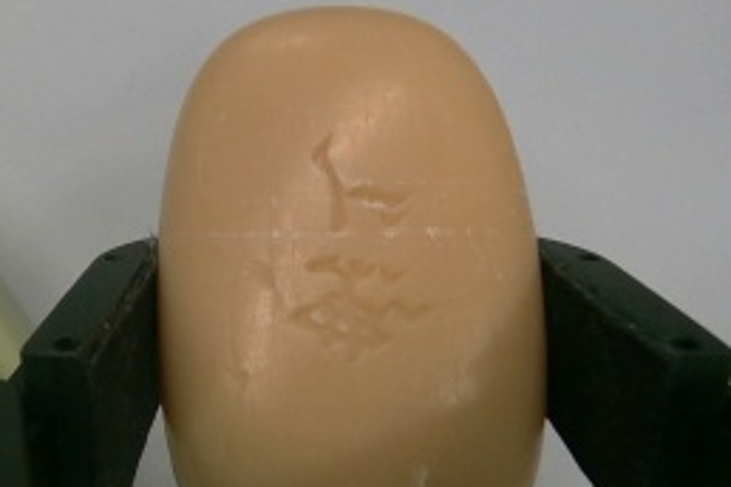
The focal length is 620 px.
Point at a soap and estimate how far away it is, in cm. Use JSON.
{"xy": [349, 310], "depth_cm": 7.7}
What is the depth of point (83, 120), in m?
0.210
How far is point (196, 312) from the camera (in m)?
0.080
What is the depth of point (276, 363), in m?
0.076
